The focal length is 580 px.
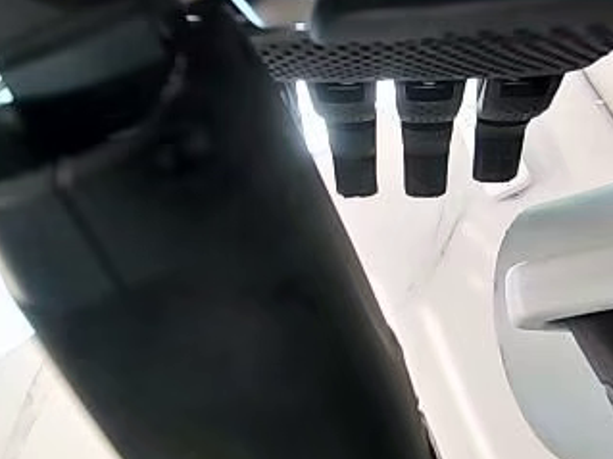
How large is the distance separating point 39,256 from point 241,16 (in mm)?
29

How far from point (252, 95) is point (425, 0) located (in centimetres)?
1.9

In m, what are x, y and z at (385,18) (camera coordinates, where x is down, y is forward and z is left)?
(-0.021, 0.058, -0.008)

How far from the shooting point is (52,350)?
5.7cm

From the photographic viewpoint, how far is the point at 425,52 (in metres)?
0.08

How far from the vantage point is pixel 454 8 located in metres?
0.06

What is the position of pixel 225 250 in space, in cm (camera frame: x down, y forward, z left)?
(0.2, 5.4, 0.7)

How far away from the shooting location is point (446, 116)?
0.473ft

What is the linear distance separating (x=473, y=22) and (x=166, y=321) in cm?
4.2

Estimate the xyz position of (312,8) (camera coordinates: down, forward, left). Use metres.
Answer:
(-0.022, 0.058, -0.001)

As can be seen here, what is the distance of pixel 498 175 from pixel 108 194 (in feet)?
0.42

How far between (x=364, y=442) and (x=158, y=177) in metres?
0.04

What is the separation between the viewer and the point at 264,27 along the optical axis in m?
0.07

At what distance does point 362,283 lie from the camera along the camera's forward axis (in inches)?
2.70

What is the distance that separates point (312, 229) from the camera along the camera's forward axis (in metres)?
0.06

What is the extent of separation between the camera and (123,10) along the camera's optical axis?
0.05m

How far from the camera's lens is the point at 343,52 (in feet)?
0.26
